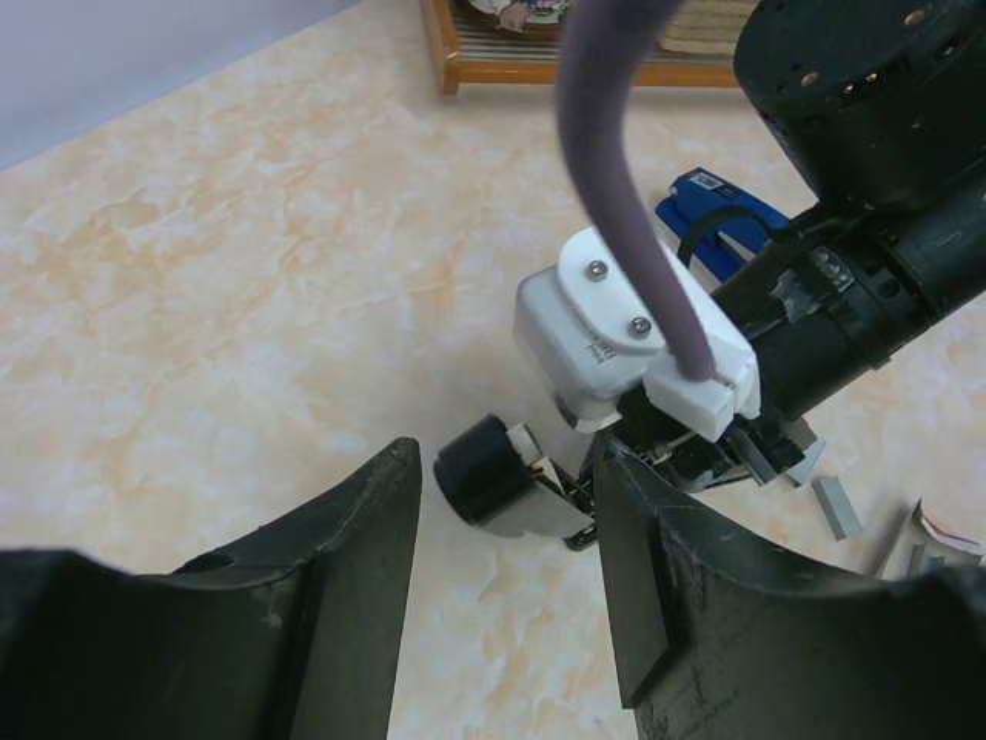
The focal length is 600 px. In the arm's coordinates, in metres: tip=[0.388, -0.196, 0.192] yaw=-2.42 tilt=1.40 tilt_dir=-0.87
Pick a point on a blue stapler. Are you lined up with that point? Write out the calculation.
Blue stapler: pixel (700, 191)
Spot straight below the gripper: (494, 492)
Gap right in the image ≈ 0.141 m
Gap up in the image ≈ 0.245 m
Image right, in the arm's axes = (cos(yaw), sin(yaw)) = (cos(-2.42), sin(-2.42)) = (-0.751, -0.661)
Image up, in the arm's axes = (-sin(yaw), cos(yaw)) = (0.661, -0.751)
Move = gap right × image right + gap up × image up = 0.141 × (-0.751, -0.661) + 0.245 × (0.661, -0.751) = (0.056, -0.277) m
Target = tip + move = (0.388, -0.196) + (0.056, -0.277) = (0.444, -0.473) m
Length of the move = √(0.056² + (-0.277)²) = 0.283 m
Lined up (within 0.02 m)? 0.283 ≥ 0.02, so no
